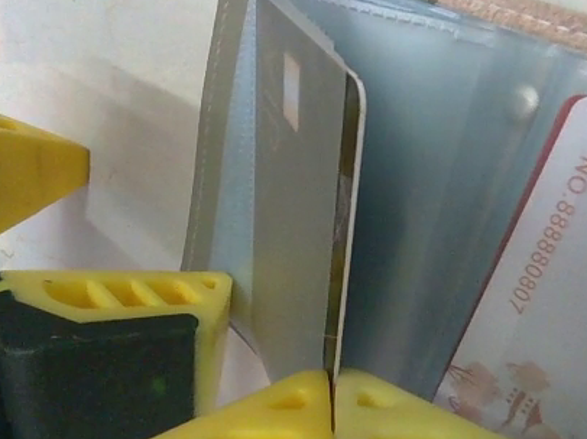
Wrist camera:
### How far is the grey credit card near (300, 213) from where the picture was taken, in m?
0.112 meters.

### What's the distance between point (73, 233) and the card holder near (473, 140), in m?
0.189 meters.

### Give me the depth of point (177, 176). In m, please.
0.173 meters.

### What depth does the camera see the card holder near (473, 140) at, in m?
0.095 meters.

### Where along the depth axis is point (73, 233), counting from the camera, in m?
0.239 meters.

### Which is nearer to the camera, would you say: point (158, 104) or point (326, 379)?
Point (326, 379).

### From the camera's point of view, which is nearer: point (365, 384) or point (214, 211)?
Point (365, 384).

